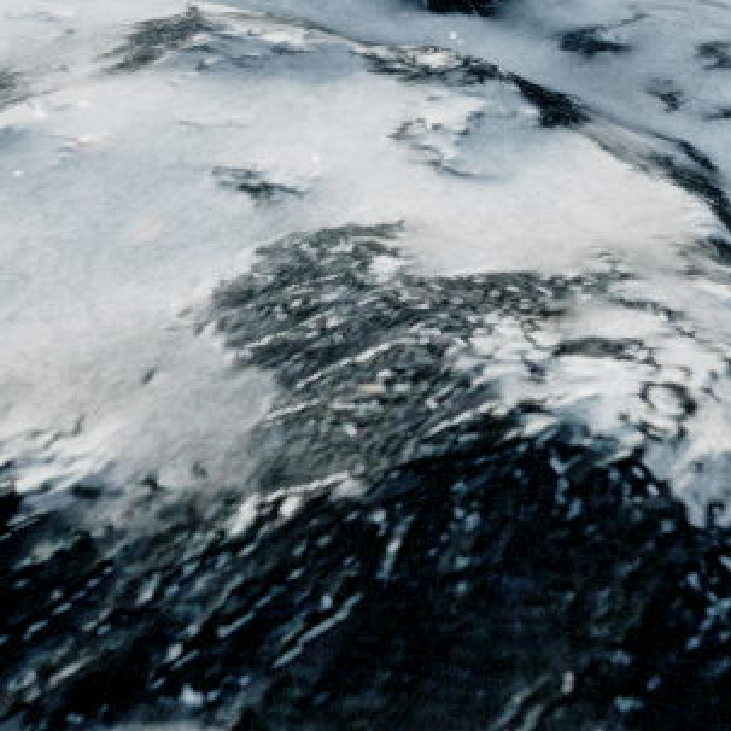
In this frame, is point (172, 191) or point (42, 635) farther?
point (172, 191)

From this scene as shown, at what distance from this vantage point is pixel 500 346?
2.33 m

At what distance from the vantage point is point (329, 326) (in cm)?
269

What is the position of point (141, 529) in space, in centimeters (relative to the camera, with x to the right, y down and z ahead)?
(-59, 45, 219)

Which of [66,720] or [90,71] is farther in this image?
[90,71]

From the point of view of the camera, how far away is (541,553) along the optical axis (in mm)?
1764

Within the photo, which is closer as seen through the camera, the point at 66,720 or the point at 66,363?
the point at 66,720

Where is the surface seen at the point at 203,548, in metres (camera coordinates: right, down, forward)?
(-0.41, 0.49, 2.09)

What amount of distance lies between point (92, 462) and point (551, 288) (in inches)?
62.5

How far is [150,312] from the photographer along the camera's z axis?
121 inches

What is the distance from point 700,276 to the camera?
284cm

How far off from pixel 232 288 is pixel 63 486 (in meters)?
1.07

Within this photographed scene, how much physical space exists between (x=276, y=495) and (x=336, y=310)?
2.77 ft

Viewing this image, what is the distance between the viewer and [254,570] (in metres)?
1.98

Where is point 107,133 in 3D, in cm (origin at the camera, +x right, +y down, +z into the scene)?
(-132, -121, 441)

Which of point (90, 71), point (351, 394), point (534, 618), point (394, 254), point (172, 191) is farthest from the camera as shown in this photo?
point (90, 71)

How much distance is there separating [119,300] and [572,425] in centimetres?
196

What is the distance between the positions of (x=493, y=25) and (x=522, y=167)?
401 centimetres

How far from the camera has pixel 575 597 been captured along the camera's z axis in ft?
5.53

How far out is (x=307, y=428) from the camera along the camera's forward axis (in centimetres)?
229

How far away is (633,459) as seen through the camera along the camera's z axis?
1885 millimetres

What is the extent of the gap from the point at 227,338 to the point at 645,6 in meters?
7.05

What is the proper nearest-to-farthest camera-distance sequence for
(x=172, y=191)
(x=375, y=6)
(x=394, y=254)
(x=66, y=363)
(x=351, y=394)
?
(x=351, y=394), (x=66, y=363), (x=394, y=254), (x=172, y=191), (x=375, y=6)
